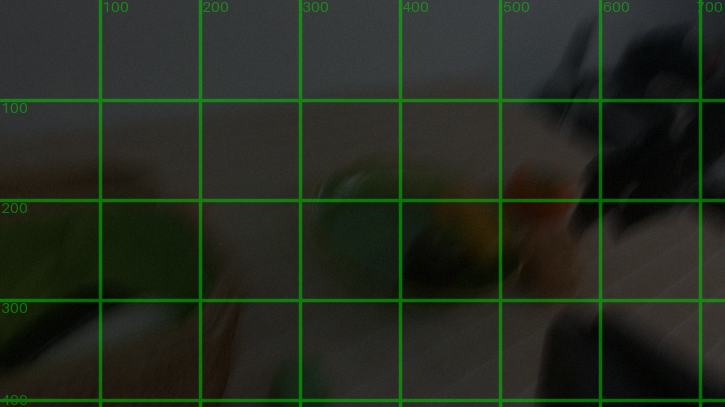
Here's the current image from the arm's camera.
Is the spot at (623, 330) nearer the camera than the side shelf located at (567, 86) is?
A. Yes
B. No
A
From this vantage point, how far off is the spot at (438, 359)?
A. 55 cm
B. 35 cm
A
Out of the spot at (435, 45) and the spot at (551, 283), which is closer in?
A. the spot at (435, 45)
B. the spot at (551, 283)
B
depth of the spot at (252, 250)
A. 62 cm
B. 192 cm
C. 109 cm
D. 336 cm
A
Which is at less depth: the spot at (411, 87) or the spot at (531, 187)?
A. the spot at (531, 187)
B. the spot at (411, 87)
A
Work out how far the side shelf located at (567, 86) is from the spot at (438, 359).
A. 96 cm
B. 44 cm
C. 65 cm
A
